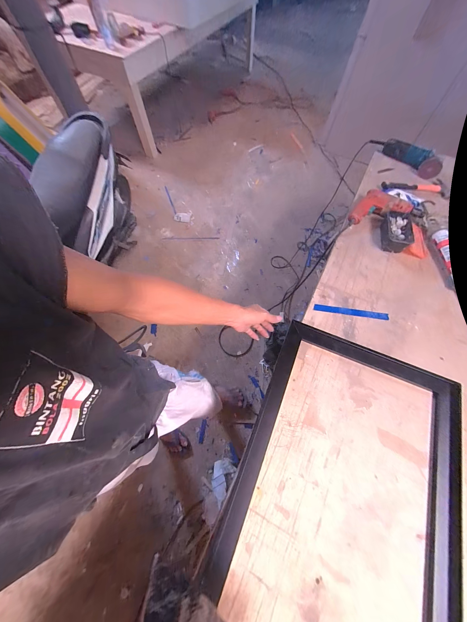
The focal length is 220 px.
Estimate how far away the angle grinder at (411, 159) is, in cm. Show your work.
Edges: (372, 141), (433, 178)
Real size ≈ 29.4 cm
Apparent size = √((433 - 372)² + (178 - 141)²) = 71 px
Distance from the camera = focal length × real size / apparent size = 220 × 29.4 / 71 = 91.1 cm
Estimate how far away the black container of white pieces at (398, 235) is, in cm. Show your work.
Edges: (396, 212), (396, 253)
Real size ≈ 14.4 cm
Apparent size = 253 - 212 = 41 px
Distance from the camera = focal length × real size / apparent size = 220 × 14.4 / 41 = 77.3 cm
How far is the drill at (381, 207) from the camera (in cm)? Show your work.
Edges: (348, 220), (414, 207)
Real size ≈ 24.9 cm
Apparent size = √((414 - 348)² + (220 - 207)²) = 67 px
Distance from the camera = focal length × real size / apparent size = 220 × 24.9 / 67 = 81.8 cm
